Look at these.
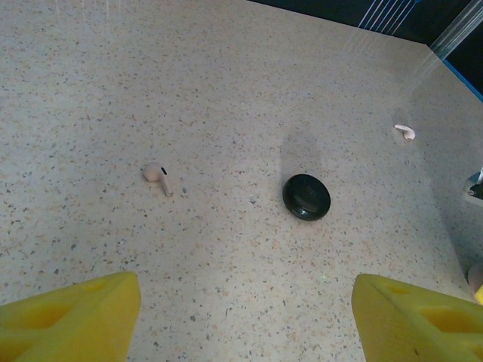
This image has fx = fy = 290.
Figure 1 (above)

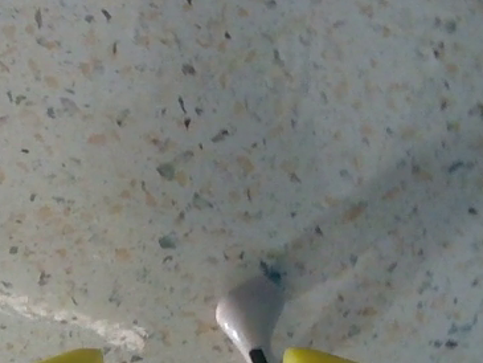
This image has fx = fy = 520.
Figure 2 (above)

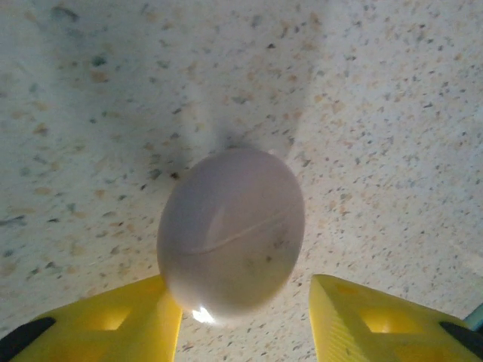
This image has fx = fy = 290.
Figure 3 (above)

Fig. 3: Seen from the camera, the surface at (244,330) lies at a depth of 13 cm.
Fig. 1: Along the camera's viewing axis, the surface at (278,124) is 36 cm out.
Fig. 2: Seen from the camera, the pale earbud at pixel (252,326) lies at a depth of 12 cm.
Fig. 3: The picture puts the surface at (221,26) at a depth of 8 cm.
